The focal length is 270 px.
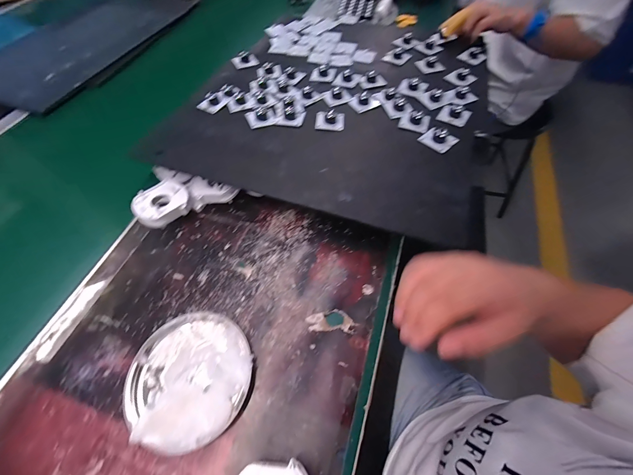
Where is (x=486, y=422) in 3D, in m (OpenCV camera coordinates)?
(0.155, 0.169, 0.249)

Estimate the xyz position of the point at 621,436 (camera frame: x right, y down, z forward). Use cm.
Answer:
(19.1, 12.5, 17.0)

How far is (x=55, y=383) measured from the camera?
297mm

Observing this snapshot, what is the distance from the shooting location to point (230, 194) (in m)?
0.396

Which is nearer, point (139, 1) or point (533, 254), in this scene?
point (139, 1)

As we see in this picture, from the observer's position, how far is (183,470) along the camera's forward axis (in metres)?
0.258

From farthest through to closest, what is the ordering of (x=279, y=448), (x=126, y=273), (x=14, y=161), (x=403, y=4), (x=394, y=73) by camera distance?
(x=403, y=4)
(x=14, y=161)
(x=394, y=73)
(x=126, y=273)
(x=279, y=448)

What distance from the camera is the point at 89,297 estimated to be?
0.351 metres

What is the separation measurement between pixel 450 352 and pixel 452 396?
0.315 m

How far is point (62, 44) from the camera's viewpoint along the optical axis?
716 millimetres

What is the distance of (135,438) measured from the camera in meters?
0.254

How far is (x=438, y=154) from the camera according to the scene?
15.70 inches

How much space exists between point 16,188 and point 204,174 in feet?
1.937

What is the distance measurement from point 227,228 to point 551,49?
2.991 ft

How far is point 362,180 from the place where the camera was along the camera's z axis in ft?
1.204

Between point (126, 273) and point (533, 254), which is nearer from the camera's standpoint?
point (126, 273)

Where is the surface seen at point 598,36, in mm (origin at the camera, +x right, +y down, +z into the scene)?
(613, -438, 594)

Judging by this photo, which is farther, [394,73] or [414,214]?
[394,73]

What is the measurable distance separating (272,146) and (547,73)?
838 millimetres

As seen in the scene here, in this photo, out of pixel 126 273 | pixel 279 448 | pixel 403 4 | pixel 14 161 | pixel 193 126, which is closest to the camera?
pixel 279 448

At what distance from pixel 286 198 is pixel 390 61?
0.426m

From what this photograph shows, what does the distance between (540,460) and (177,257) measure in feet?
1.369

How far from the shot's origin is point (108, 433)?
274 mm
